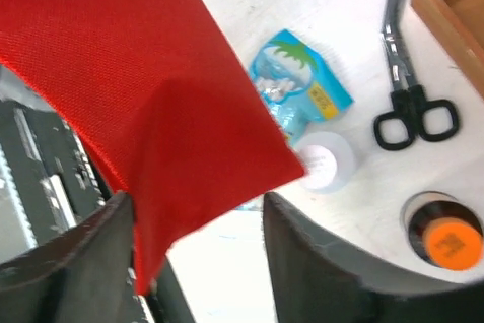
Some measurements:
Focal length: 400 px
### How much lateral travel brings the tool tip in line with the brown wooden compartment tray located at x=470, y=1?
20.6 centimetres right.

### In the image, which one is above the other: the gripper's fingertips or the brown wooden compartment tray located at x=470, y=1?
The brown wooden compartment tray located at x=470, y=1.

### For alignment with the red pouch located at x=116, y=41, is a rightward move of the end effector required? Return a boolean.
False

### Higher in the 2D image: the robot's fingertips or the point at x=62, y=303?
The robot's fingertips.

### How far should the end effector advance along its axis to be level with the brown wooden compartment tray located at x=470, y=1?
Around 19.6 centimetres.

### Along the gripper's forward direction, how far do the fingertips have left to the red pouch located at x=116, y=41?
Around 6.5 centimetres.

